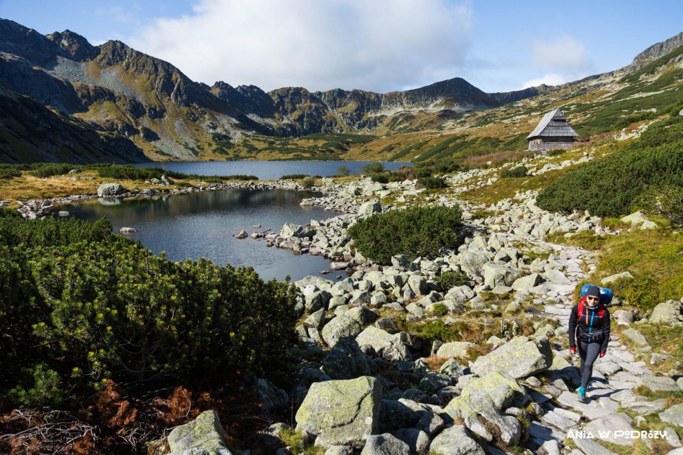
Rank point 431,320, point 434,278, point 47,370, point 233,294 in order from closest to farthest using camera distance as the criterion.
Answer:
point 47,370
point 233,294
point 431,320
point 434,278

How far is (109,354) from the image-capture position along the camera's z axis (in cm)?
572

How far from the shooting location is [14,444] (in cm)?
467

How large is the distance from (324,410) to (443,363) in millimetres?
5946

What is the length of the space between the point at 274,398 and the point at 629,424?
7.55 m

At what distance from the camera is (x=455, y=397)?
7.88 m

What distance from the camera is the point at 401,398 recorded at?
756cm

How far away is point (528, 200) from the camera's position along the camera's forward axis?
3278 cm

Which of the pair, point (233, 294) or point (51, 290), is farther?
point (233, 294)

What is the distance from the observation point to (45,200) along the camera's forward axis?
6431 centimetres

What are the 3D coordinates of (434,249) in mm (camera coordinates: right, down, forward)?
(7095, 1678, 25766)

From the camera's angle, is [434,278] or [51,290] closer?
[51,290]

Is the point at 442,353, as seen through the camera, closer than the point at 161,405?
No

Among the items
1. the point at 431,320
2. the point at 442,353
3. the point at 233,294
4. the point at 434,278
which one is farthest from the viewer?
the point at 434,278

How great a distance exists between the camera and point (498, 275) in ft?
55.9

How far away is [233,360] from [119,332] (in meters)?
2.16

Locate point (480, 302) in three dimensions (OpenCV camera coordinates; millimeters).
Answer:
(6193, 3356, 15047)

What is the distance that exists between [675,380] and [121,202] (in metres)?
78.2

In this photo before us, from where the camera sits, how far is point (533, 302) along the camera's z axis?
14.4 m

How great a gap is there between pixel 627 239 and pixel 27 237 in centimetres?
3472

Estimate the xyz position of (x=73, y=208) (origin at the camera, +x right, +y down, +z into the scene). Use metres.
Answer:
(-47.05, -3.28, 59.38)

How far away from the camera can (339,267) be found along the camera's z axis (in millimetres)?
28906

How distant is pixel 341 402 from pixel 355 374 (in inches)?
117
